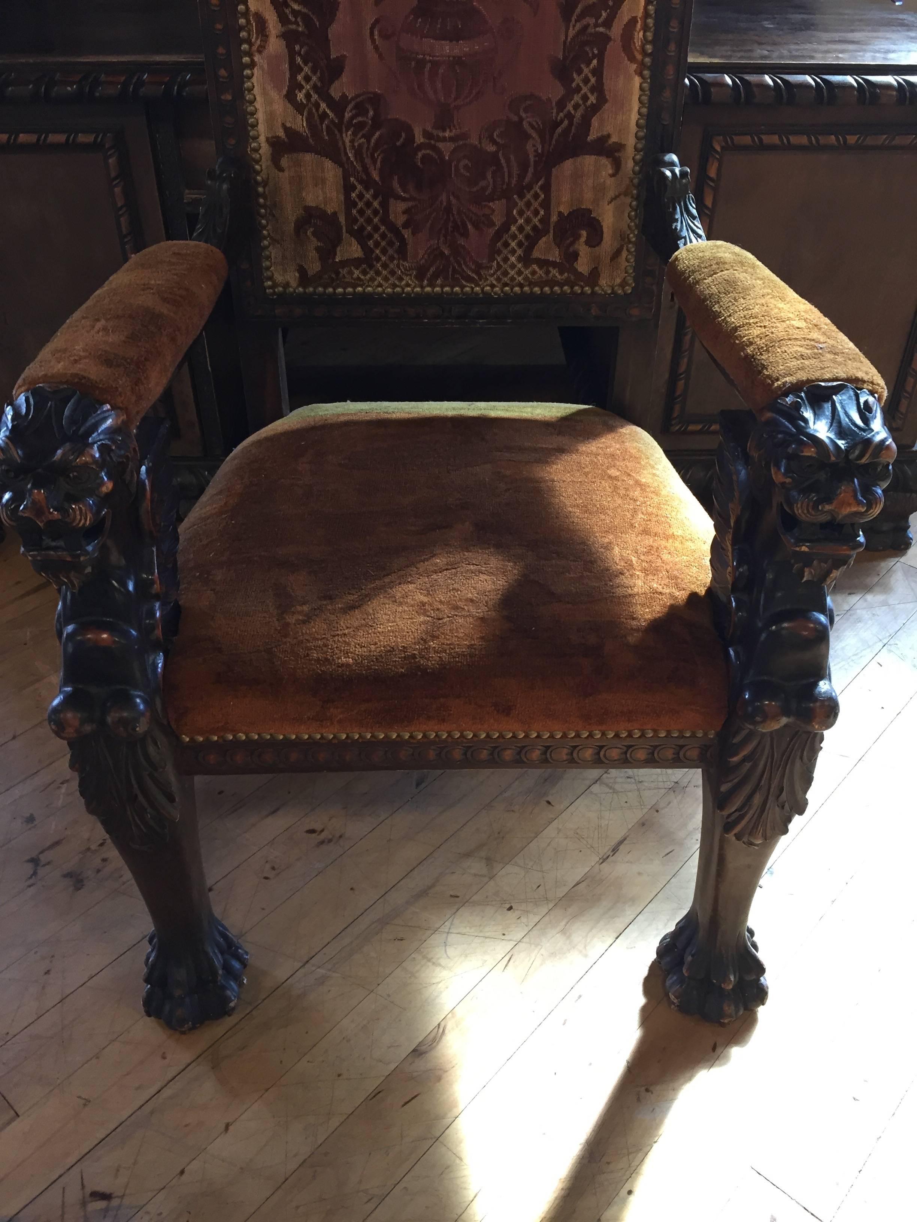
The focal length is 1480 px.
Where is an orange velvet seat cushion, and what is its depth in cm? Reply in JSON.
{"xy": [444, 579], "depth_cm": 144.6}
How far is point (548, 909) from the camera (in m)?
1.791
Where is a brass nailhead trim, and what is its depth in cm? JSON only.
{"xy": [461, 733], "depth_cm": 140.6}
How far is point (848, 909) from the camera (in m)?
1.795
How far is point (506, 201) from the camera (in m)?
1.694
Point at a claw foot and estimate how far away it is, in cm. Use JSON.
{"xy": [193, 979], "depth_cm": 164.1}
